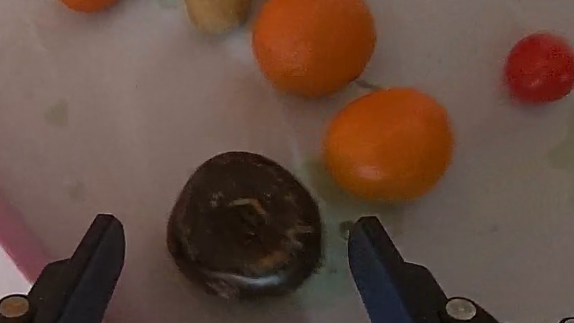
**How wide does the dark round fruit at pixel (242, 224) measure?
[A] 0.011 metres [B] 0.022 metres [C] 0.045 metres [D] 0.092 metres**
C

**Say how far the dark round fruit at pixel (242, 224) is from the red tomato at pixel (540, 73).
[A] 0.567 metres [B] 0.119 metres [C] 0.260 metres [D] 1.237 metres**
B

